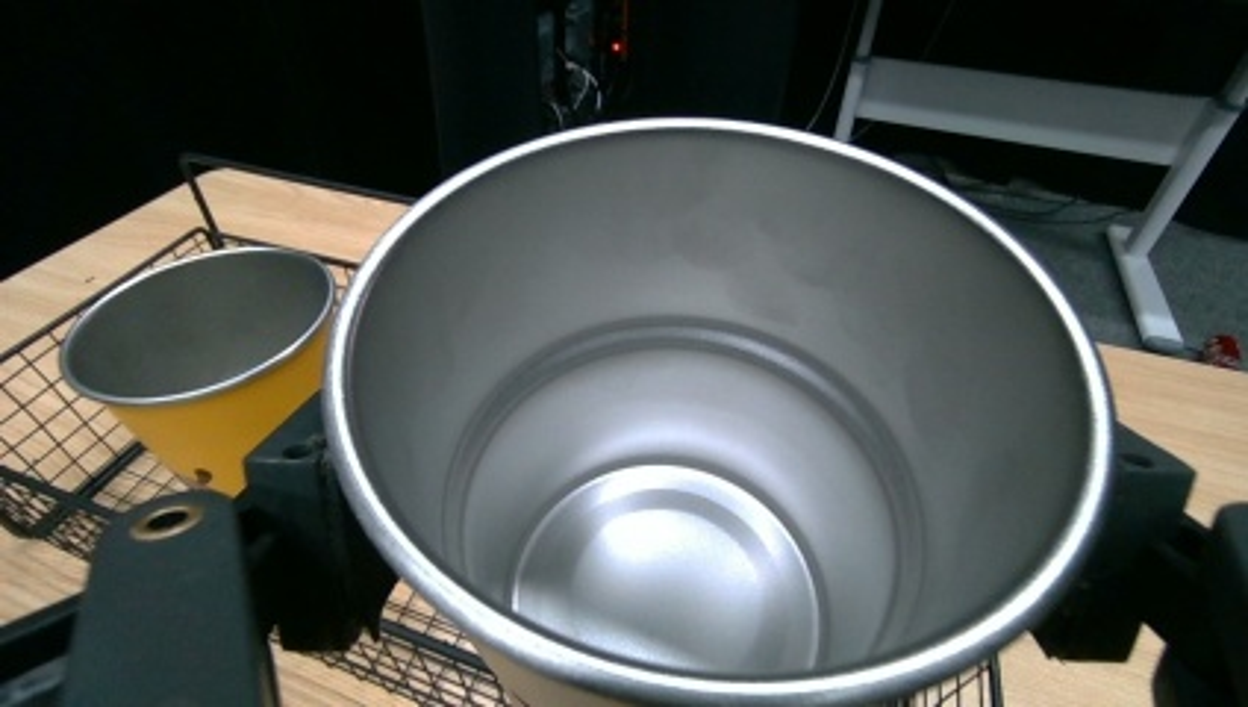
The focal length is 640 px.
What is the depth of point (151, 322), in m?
0.239
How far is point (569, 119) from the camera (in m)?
1.773
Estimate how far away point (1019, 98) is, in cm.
144.1
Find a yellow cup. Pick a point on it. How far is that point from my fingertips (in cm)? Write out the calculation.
Where the fingertips would meet: at (673, 402), depth ≈ 11.2 cm
Yellow cup: at (192, 349), depth ≈ 25.4 cm
Ahead = object depth − fingertip depth = 25.4 − 11.2 = 14.2 cm
Right of the fingertips ≈ -18.0 cm
Down from the fingertips ≈ -1.1 cm
Distance = √(ahead² + right² + down²) = √(14.2² + (-18.0)² + (-1.1)²) = 23.0 cm
